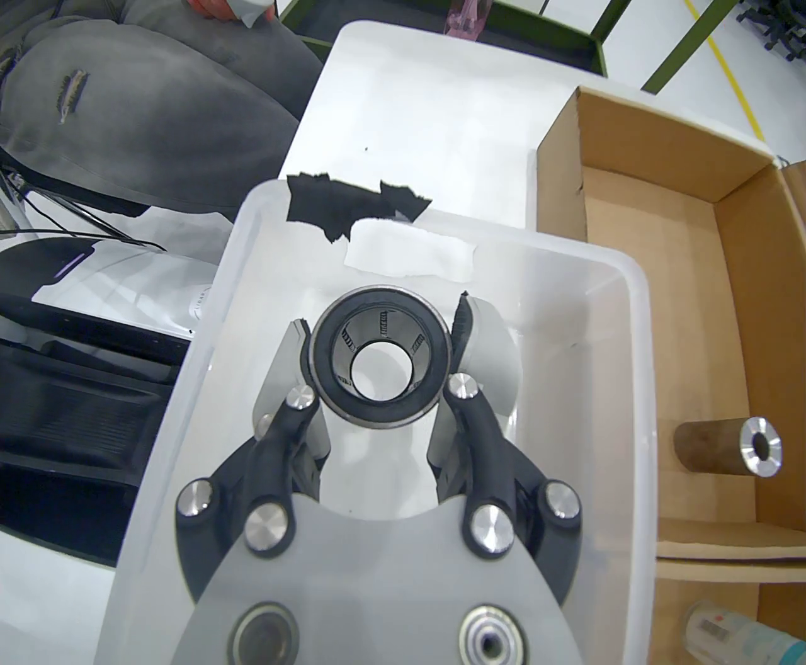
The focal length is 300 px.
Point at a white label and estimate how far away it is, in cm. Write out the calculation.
Pixel: (408, 255)
Endpoints: (348, 243), (473, 259)
Size in pixels = sqrt((473 - 348)**2 + (259 - 243)**2) = 126 px
Real size ~ 7.1 cm
Distance from the camera = focal length * real size / size in pixels = 300 * 7.1 / 126 = 16.9 cm
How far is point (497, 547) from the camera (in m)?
0.05
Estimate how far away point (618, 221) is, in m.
0.27
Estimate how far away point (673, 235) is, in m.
0.27
